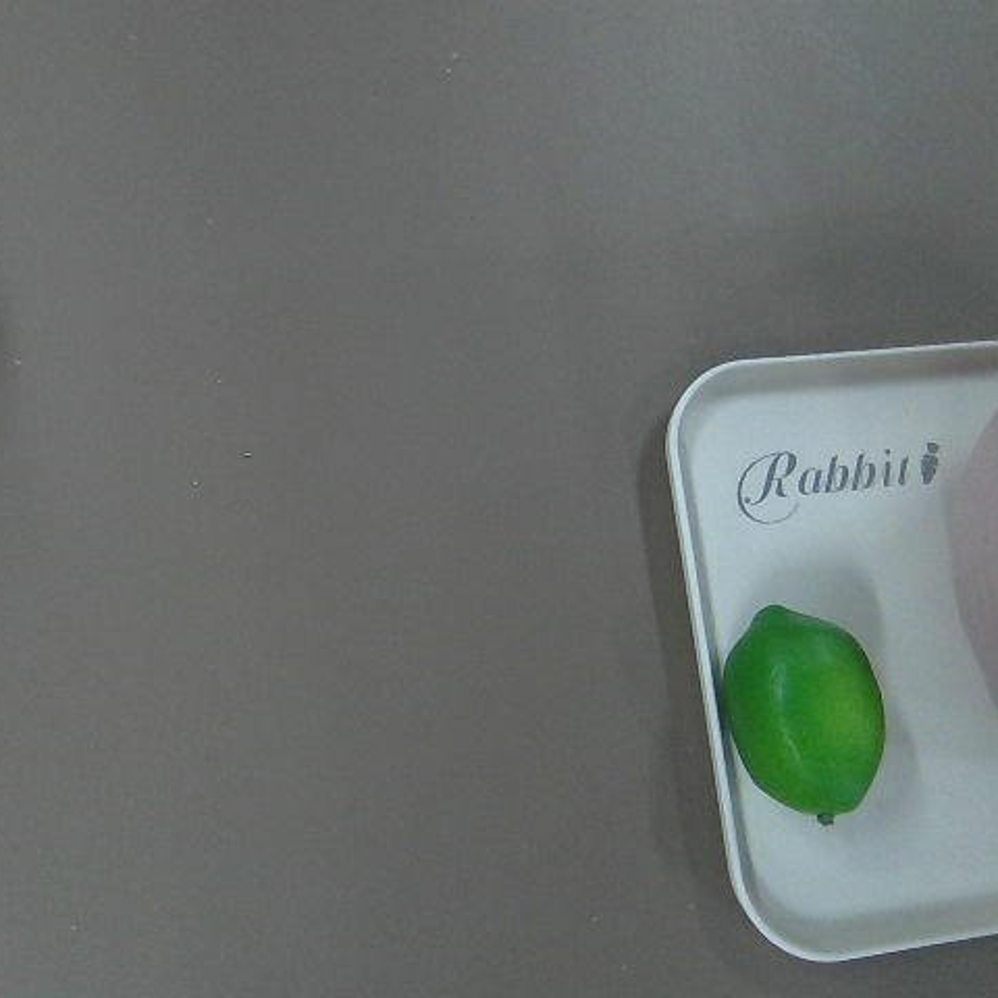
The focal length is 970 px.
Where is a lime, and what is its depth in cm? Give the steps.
Pixel: (803, 714)
Edges: (765, 791), (845, 631)
Size in the image = √((845 - 765)² + (791 - 631)²) = 179 px
True size ≈ 6.1 cm
Distance from the camera = focal length × true size / size in the image = 970 × 6.1 / 179 = 33.1 cm
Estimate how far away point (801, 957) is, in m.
0.35
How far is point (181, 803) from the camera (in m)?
0.34
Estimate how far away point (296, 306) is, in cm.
36.6
